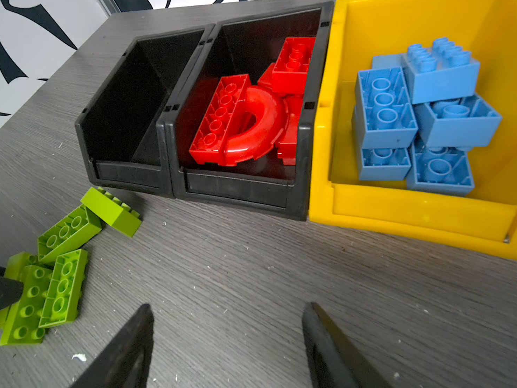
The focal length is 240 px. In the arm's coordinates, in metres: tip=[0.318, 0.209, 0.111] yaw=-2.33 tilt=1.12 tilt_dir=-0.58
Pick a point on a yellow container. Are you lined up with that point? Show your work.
Yellow container: pixel (418, 218)
Where the gripper would land if lowered straight down: (273, 333)
Offset right in the picture ≈ 0.101 m
Offset up in the picture ≈ 0.050 m
Picture right, in the arm's axes = (cos(yaw), sin(yaw)) = (cos(-2.33), sin(-2.33)) = (-0.688, -0.725)
Picture up, in the arm's axes = (-sin(yaw), cos(yaw)) = (0.725, -0.688)
Move = offset right × picture right + offset up × picture up = 0.101 × (-0.688, -0.725) + 0.050 × (0.725, -0.688) = (-0.033, -0.108) m
Target = tip + move = (0.318, 0.209) + (-0.033, -0.108) = (0.285, 0.101) m
Distance to move = √((-0.033)² + (-0.108)²) = 0.113 m
Lined up (within 0.02 m)? 0.113 ≥ 0.02, so no
